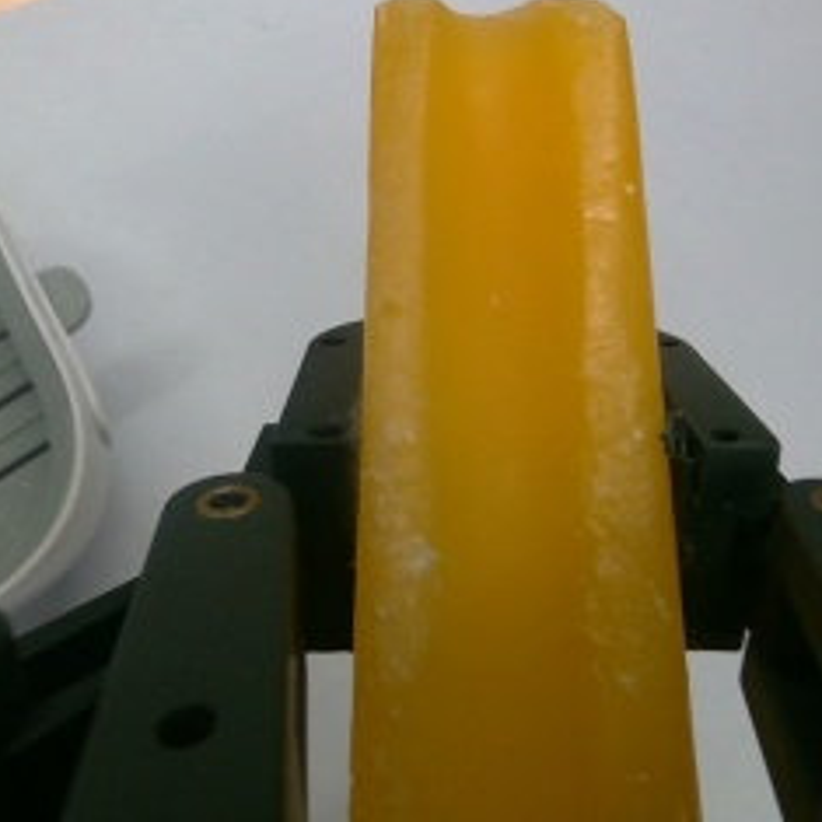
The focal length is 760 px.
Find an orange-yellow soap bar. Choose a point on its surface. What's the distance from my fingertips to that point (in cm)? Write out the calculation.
Where the fingertips would meet: pixel (509, 453), depth ≈ 11.4 cm
Orange-yellow soap bar: pixel (522, 722), depth ≈ 7.0 cm
Ahead = object depth − fingertip depth = 7.0 − 11.4 = -4.4 cm
Right of the fingertips ≈ -0.2 cm
Down from the fingertips ≈ 2.2 cm
Distance = √(ahead² + right² + down²) = √((-4.4)² + (-0.2)² + 2.2²) = 4.9 cm
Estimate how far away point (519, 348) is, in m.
0.083
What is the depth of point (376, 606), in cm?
7.4
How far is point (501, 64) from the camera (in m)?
0.095
